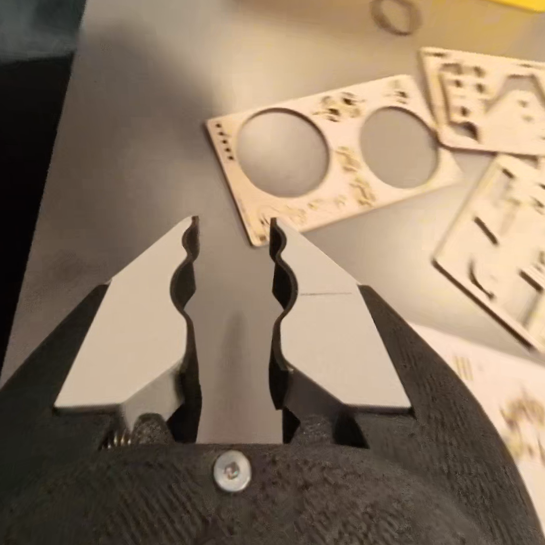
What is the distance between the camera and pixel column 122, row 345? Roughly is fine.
approx. 7 centimetres
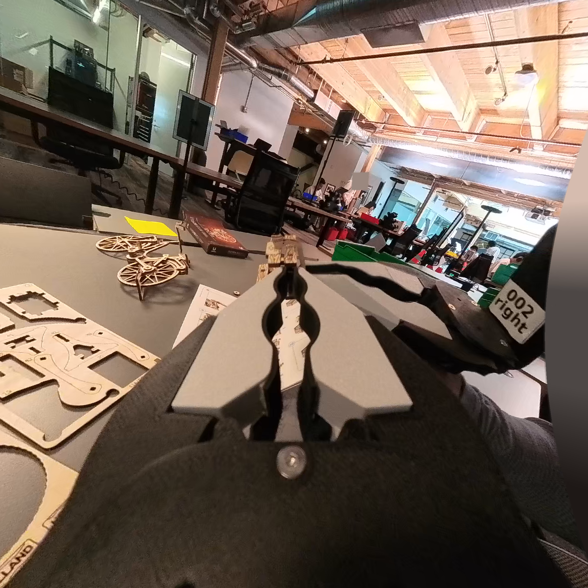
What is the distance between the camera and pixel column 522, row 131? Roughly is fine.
approx. 445 centimetres
